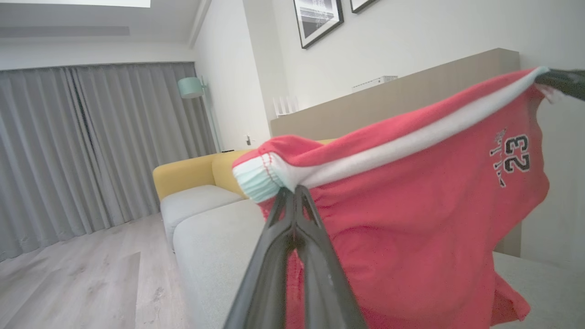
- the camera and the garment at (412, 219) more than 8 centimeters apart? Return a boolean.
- true
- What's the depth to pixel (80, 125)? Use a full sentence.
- Pixel (80, 125) sits 259.5 centimeters from the camera.
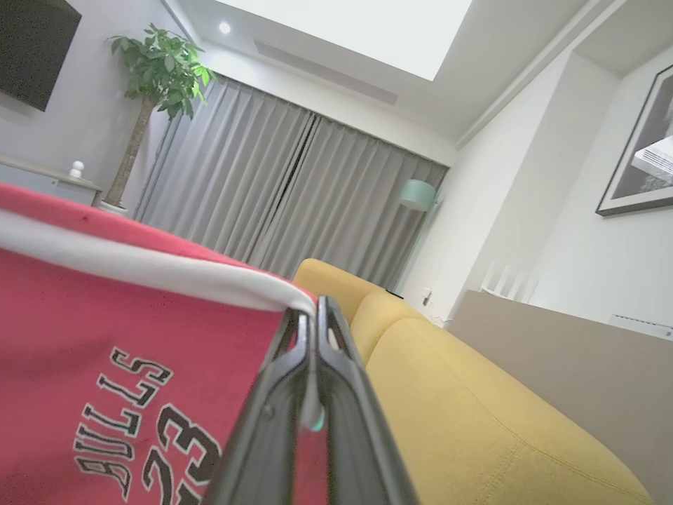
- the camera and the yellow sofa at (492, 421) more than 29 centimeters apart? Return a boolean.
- true
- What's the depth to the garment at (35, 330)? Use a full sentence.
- The garment at (35, 330) sits 12.8 centimeters from the camera.
